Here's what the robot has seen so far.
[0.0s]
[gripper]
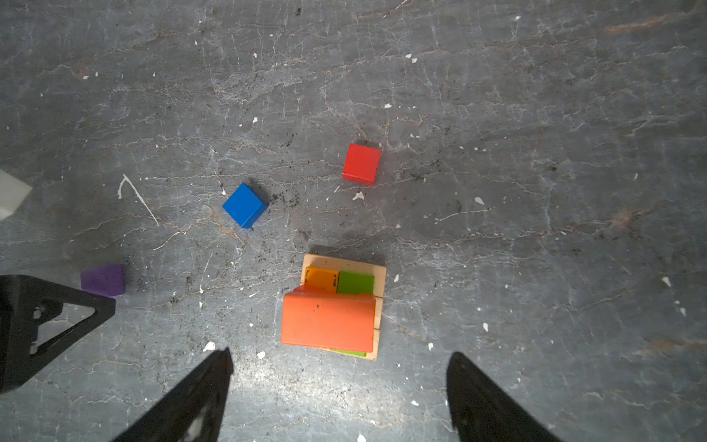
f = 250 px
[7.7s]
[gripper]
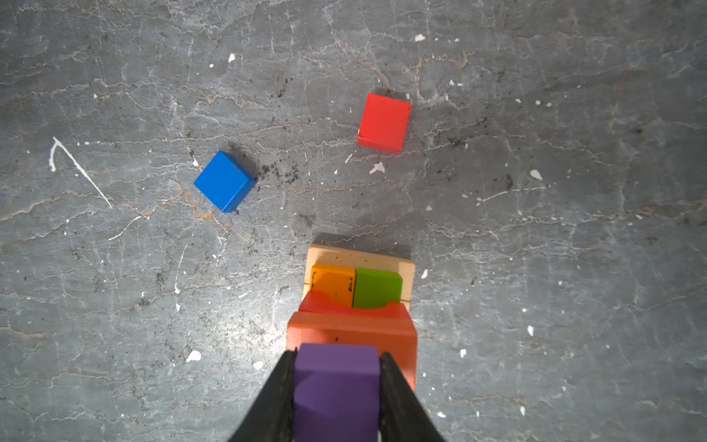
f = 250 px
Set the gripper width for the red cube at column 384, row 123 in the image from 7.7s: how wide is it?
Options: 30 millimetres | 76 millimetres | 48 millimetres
30 millimetres
